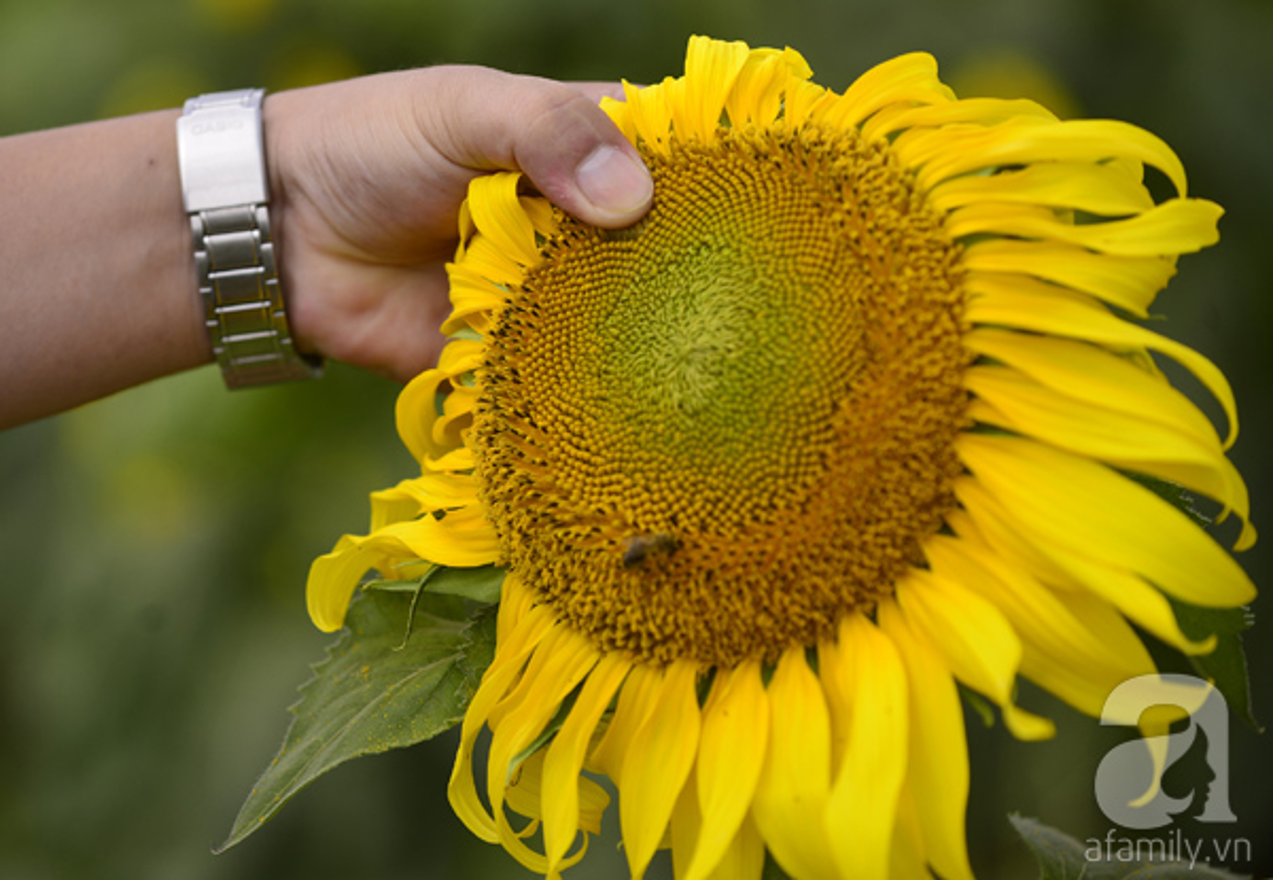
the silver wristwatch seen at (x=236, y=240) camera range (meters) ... 0.472
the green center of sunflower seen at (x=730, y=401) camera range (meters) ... 0.352
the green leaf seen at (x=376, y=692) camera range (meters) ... 0.388
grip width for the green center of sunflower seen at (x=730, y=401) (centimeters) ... 10.9
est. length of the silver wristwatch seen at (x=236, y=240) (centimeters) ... 7.4
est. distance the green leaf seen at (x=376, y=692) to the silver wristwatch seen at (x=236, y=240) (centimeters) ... 14.1
